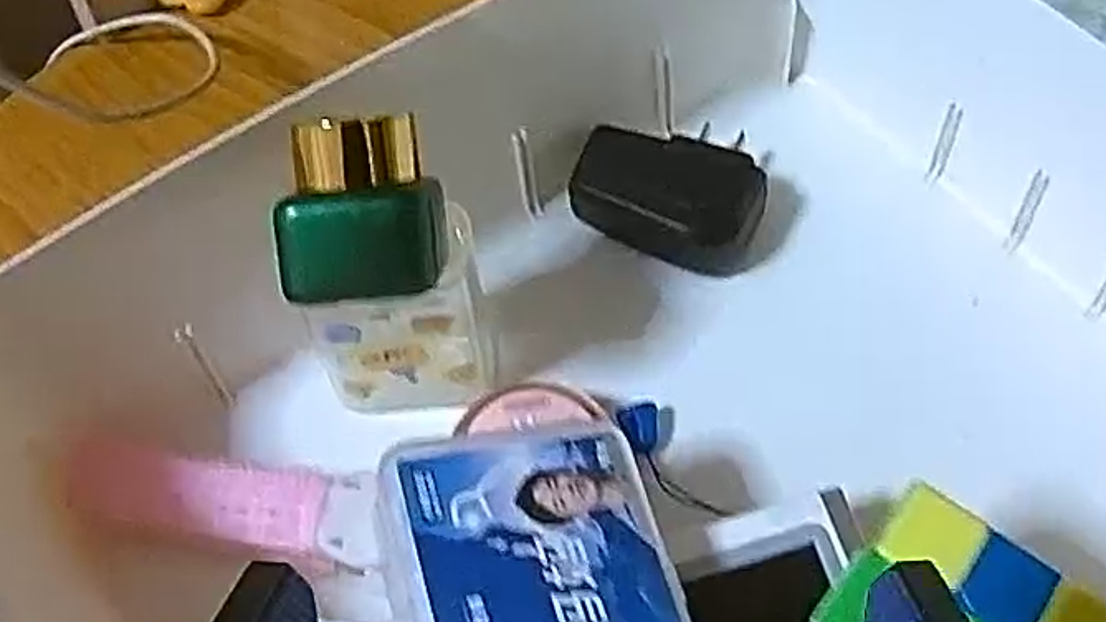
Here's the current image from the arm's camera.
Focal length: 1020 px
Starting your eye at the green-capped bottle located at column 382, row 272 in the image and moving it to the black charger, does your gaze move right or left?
right
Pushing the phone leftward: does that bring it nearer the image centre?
yes
